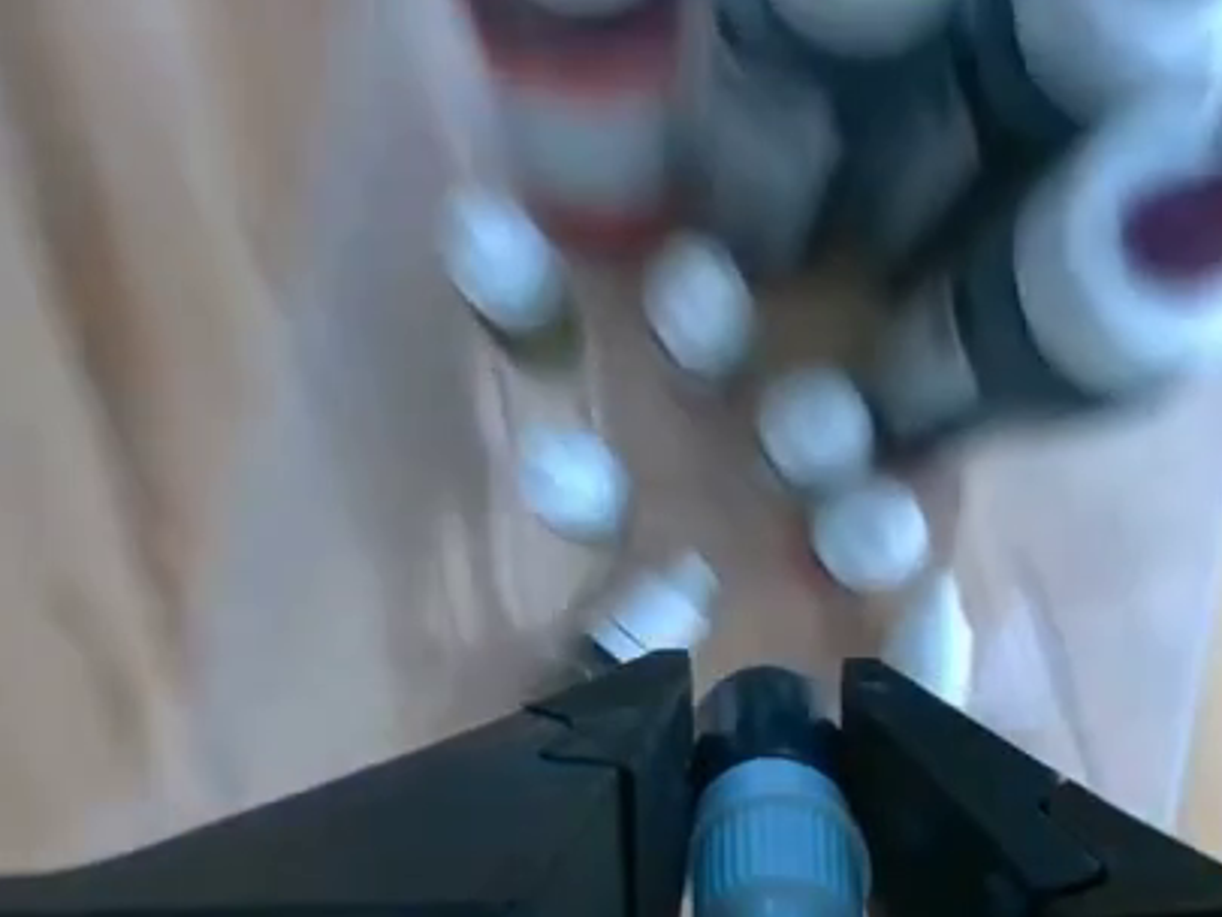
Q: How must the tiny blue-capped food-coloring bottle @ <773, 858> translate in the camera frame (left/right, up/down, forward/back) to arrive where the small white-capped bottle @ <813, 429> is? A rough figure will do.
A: 1cm right; 4cm up; 9cm forward
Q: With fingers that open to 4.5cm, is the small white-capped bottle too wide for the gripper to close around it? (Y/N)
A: N
